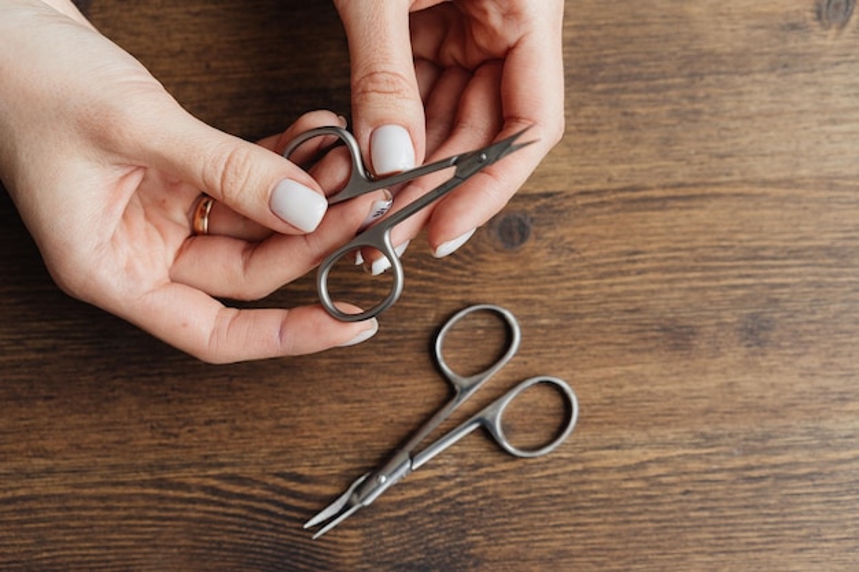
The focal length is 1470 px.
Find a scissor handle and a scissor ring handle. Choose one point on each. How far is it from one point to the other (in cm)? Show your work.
Scissor handle: pixel (497, 425), depth ≈ 47.1 cm
Scissor ring handle: pixel (357, 243), depth ≈ 43.1 cm
Gap across the image ≈ 7.1 cm
Depth gap = 47.1 − 43.1 = 4.0 cm
Total distance = √(gap across the image² + depth gap²) = √(7.1² + 4.0²) = 8.1 cm
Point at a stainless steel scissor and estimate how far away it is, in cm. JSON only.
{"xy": [453, 436], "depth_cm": 46.9}
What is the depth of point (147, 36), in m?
0.490
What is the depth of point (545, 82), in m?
0.444
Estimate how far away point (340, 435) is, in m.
0.478
